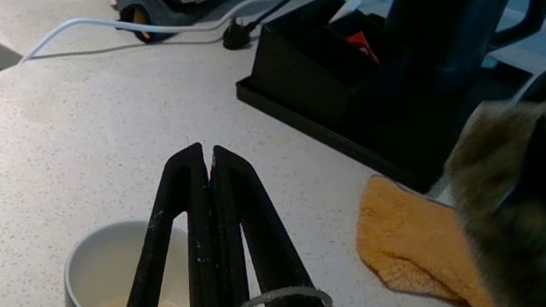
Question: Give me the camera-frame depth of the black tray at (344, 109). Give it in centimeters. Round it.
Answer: about 62cm

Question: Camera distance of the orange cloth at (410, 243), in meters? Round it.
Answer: about 0.51m

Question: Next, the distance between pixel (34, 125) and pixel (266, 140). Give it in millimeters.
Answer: about 244mm

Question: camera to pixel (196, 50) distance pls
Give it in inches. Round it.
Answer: about 30in

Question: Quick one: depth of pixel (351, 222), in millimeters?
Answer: about 548mm

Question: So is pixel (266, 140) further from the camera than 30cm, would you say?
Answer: yes

